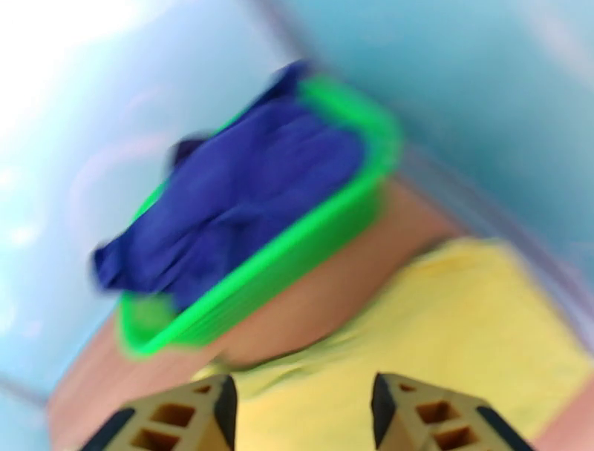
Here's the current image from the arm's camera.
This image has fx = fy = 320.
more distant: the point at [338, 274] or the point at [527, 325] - The point at [338, 274].
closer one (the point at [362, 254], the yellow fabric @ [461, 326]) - The yellow fabric @ [461, 326].
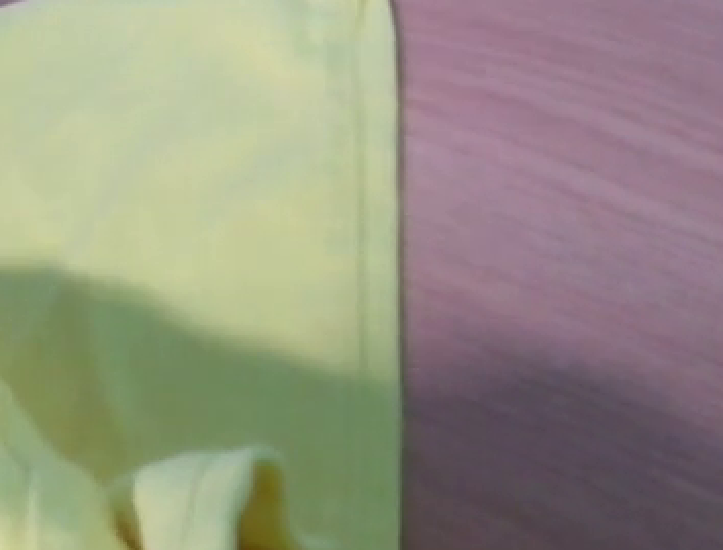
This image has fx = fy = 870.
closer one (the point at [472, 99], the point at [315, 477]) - The point at [315, 477].
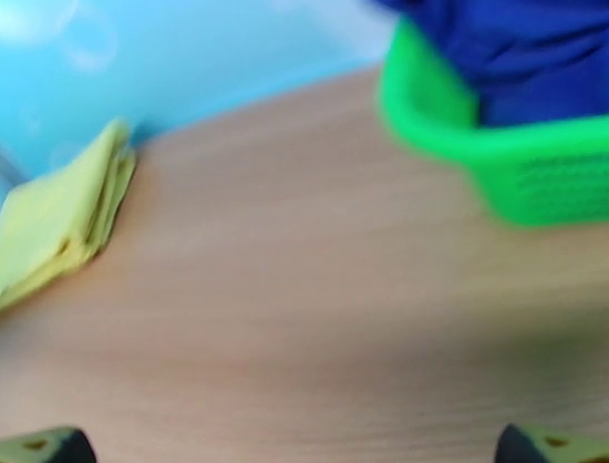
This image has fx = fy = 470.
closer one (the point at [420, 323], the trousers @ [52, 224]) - The point at [420, 323].
